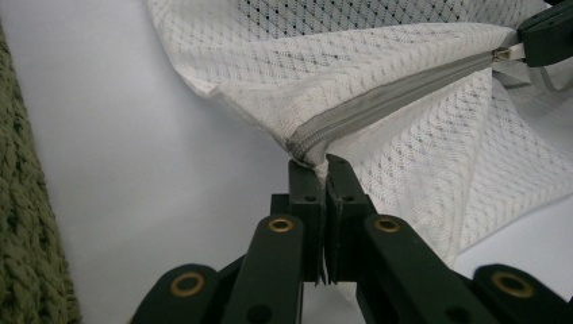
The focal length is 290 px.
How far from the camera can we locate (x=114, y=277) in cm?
11.4

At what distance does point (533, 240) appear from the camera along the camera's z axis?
15.7cm

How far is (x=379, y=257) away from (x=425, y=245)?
10mm

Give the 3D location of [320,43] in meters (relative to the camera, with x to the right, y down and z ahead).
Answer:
(0.019, -0.065, 0.160)

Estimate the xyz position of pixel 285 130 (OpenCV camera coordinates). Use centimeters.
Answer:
(0.0, -1.1, 9.8)

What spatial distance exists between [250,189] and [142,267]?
0.058m

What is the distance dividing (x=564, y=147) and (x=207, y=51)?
0.796ft

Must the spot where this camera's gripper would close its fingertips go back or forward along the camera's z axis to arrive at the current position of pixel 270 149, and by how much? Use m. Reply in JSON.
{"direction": "forward", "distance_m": 0.050}

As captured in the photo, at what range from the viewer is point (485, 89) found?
0.176 m

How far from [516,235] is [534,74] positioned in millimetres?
133

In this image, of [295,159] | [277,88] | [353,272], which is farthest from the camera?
[277,88]

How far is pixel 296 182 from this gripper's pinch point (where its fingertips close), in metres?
0.026

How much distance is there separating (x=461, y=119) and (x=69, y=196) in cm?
20.6

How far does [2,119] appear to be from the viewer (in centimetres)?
11.5

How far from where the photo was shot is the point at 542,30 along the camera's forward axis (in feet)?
0.525

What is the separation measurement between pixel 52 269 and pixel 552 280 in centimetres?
21.7

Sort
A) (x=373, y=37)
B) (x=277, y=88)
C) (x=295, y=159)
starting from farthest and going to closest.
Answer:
(x=373, y=37), (x=277, y=88), (x=295, y=159)

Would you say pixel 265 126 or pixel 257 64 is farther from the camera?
pixel 257 64

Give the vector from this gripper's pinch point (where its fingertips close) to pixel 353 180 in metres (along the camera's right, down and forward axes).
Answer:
(0.010, -0.002, -0.027)

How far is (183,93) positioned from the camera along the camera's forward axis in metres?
0.176

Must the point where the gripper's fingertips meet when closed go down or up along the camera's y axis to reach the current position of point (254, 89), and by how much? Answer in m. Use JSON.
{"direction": "up", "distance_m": 0.039}

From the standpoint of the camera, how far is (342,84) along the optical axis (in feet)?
0.358

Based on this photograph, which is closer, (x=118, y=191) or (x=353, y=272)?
(x=353, y=272)

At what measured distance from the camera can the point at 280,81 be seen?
15.6cm

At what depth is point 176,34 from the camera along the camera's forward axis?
0.174 meters

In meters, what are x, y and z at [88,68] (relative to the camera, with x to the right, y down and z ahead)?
(-0.120, -0.057, 0.175)

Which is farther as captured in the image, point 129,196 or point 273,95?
point 129,196
